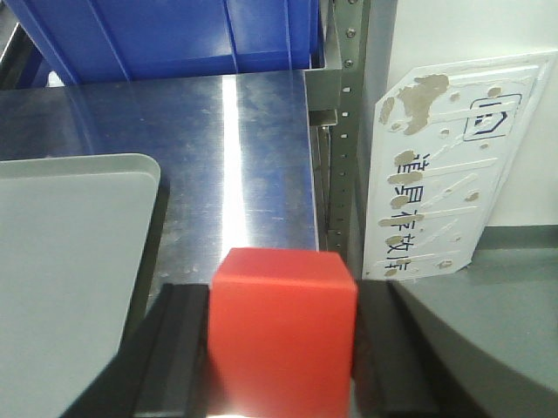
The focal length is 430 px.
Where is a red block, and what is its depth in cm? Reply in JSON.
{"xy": [283, 304], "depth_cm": 9.3}
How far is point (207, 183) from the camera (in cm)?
39.8
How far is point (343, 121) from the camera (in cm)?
73.7
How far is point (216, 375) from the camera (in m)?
0.095
